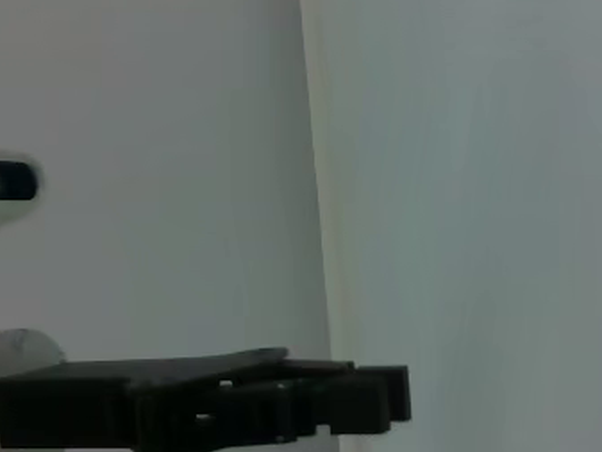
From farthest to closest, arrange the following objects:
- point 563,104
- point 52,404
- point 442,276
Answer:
1. point 442,276
2. point 563,104
3. point 52,404

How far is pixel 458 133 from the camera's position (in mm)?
795

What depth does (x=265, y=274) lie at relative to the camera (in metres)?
0.938

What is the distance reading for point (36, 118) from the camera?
0.832 meters

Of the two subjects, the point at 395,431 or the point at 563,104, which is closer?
the point at 563,104

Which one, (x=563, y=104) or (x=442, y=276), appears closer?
(x=563, y=104)

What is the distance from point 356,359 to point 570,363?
0.274 m

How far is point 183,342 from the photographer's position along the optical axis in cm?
89.6

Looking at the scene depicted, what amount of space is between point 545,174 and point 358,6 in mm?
254

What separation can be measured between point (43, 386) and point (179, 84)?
54.8 cm

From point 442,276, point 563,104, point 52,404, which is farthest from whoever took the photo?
point 442,276

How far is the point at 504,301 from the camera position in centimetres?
77.0

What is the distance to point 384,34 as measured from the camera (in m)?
0.864

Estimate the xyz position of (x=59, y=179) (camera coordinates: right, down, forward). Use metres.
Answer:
(-0.184, -0.035, 0.841)

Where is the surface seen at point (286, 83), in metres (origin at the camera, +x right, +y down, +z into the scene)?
(-0.012, -0.124, 0.949)

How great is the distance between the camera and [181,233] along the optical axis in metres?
0.895

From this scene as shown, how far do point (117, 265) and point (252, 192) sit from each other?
13.8 centimetres

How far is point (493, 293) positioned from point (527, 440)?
108mm

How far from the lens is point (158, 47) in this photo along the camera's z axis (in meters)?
0.884

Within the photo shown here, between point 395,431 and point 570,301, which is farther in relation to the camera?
point 395,431

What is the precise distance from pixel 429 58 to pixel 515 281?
18.3 cm

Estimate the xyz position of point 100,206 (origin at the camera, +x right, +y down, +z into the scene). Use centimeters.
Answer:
(-15.7, -1.5, 85.8)

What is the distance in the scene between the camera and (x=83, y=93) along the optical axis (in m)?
0.851
